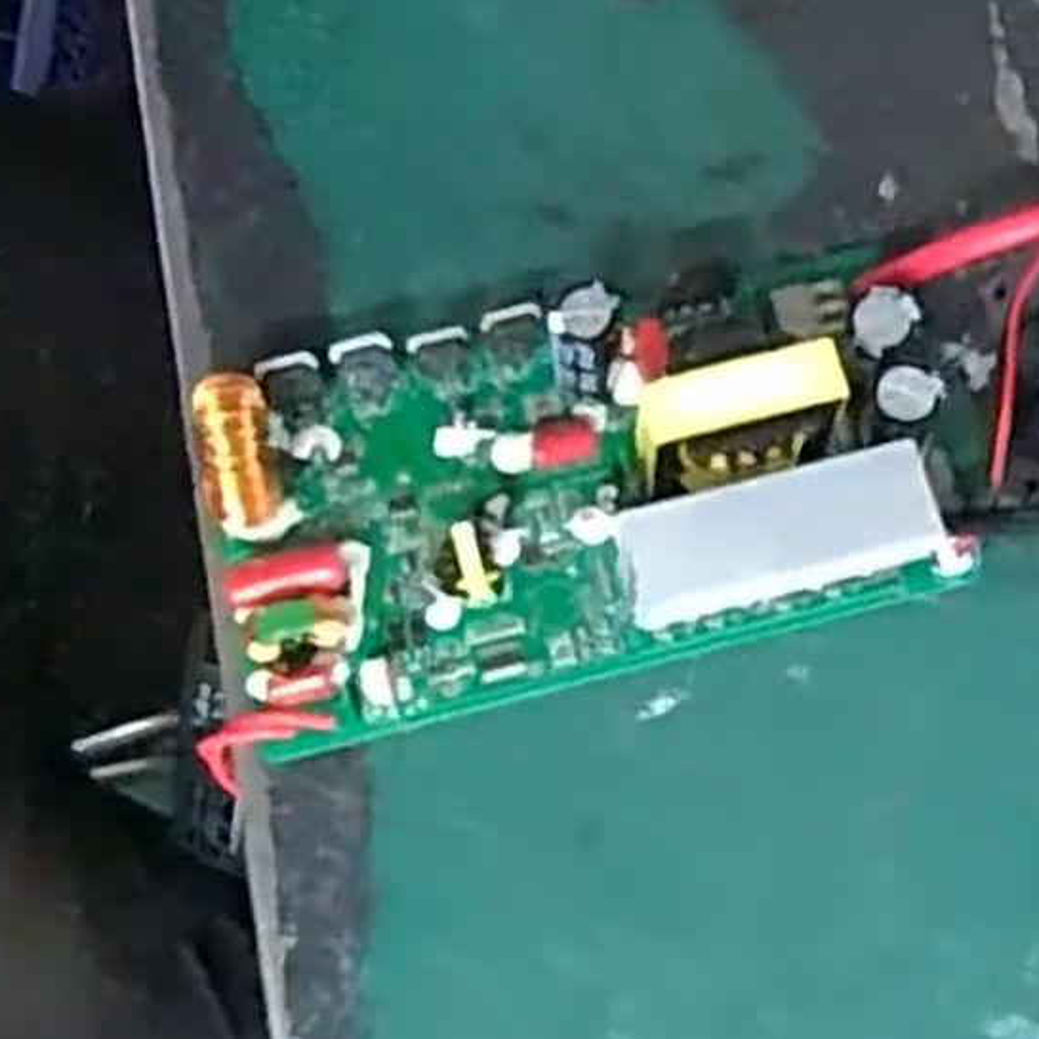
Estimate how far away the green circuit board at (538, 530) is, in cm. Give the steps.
Edges: (199, 750), (970, 539)
Physical size ~ 19.7 cm
Size in pixels = sqrt((970 - 199)**2 + (750 - 539)**2) = 799 px
Focal length ~ 1460 px
Depth = focal length * physical size / size in pixels = 1460 * 19.7 / 799 = 36.0 cm
